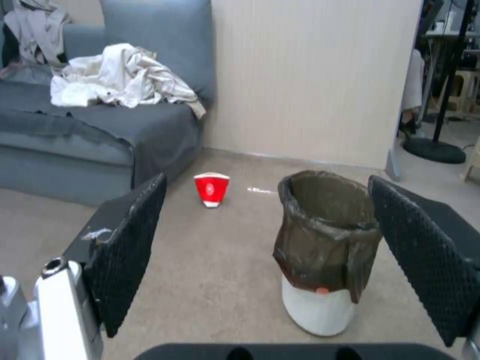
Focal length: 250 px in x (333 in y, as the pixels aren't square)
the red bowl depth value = 103.3 cm.
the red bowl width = 13.1 cm.
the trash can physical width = 23.1 cm.
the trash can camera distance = 51.8 cm.
